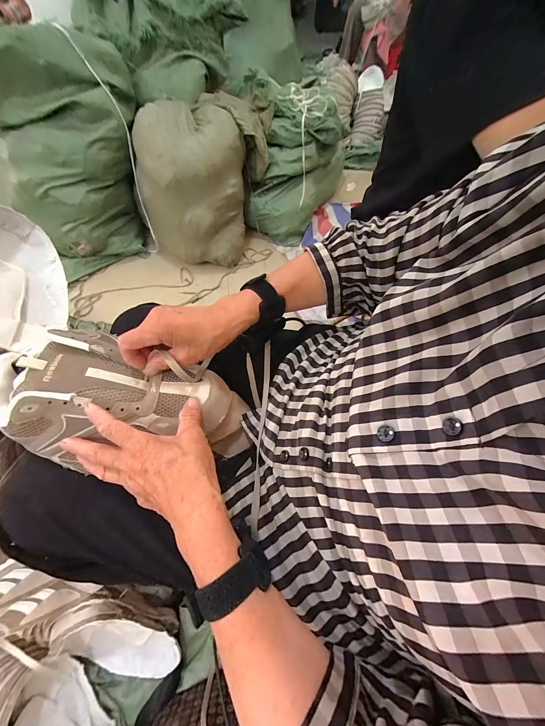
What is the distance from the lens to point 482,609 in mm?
132

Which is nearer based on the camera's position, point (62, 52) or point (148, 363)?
point (148, 363)

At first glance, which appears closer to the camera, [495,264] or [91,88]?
[495,264]

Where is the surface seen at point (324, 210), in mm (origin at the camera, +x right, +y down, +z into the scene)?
(229, -678, 1189)

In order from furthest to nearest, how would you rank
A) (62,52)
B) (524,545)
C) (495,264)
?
(62,52), (495,264), (524,545)

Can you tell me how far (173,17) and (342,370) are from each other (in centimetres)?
152.2

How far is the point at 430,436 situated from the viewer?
0.176 meters

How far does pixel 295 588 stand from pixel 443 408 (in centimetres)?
21.5

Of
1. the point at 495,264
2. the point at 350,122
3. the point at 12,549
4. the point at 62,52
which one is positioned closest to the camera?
the point at 495,264

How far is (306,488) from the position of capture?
258 mm

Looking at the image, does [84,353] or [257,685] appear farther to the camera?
[84,353]

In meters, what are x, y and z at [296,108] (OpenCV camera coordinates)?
(0.086, -0.892, 0.936)

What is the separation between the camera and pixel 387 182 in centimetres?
67.0

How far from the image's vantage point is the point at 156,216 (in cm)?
105.1

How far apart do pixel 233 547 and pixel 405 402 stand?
16.9cm

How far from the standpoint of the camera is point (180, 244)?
108.7 centimetres

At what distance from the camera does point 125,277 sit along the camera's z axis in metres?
1.142

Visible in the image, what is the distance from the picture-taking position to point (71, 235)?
108.2 centimetres

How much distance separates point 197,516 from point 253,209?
3.791ft

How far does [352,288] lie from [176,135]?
3.098 feet

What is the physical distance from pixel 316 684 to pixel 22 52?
4.707 ft

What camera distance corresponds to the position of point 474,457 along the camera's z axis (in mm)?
151

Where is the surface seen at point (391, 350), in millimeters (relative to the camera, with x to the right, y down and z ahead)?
(97, -10, 218)
